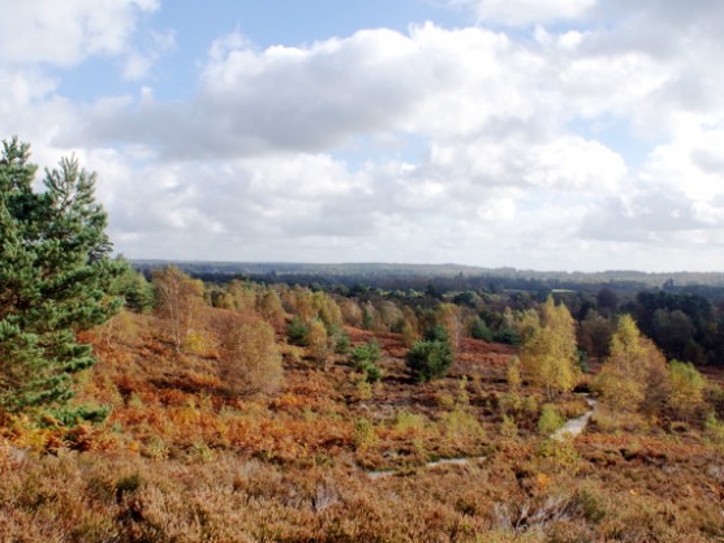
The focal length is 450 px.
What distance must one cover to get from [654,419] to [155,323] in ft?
145

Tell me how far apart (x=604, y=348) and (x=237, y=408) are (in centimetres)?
6371

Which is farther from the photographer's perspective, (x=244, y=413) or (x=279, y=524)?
(x=244, y=413)

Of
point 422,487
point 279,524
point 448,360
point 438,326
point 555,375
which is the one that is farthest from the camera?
point 438,326

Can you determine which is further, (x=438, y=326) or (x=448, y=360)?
(x=438, y=326)

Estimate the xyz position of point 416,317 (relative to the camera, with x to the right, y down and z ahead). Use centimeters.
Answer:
(909, 771, 7507)

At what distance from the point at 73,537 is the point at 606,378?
34335 mm

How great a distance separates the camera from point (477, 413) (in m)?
30.1

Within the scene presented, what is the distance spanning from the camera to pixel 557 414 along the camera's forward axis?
100 feet

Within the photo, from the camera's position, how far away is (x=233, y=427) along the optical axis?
1883cm

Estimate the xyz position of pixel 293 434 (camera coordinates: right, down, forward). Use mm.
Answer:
(-2874, 6863, 18825)

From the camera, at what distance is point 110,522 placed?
19.9 ft

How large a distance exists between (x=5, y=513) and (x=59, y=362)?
8107 millimetres

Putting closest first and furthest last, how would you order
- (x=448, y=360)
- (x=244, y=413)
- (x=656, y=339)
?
(x=244, y=413) → (x=448, y=360) → (x=656, y=339)

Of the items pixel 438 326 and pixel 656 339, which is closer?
pixel 438 326

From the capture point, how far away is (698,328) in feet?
231

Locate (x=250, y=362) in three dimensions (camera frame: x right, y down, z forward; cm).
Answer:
(-703, 578, 2829)

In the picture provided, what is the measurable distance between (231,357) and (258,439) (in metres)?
13.1

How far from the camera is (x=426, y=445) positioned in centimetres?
1849

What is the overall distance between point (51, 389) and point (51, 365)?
68 centimetres

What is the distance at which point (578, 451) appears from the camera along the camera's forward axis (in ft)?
60.9

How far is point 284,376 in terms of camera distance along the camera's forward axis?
35.0 metres

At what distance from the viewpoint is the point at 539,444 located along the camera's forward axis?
17.5 metres
